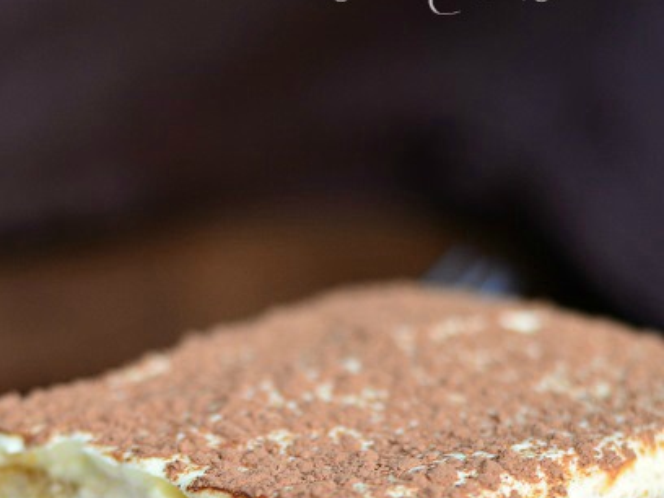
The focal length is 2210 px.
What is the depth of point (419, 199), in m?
0.614
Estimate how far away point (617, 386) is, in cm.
40.3
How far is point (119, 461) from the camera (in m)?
0.378
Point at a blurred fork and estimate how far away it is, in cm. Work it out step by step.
Position in the image: (476, 272)
Edge pixels: (432, 266), (524, 282)
Apparent size = sqrt((524 - 432)**2 + (282 - 266)**2) = 93 px
Actual size ~ 2.3 cm
Distance from the camera = focal length * actual size / apparent size = 2210 * 2.3 / 93 = 54.7 cm
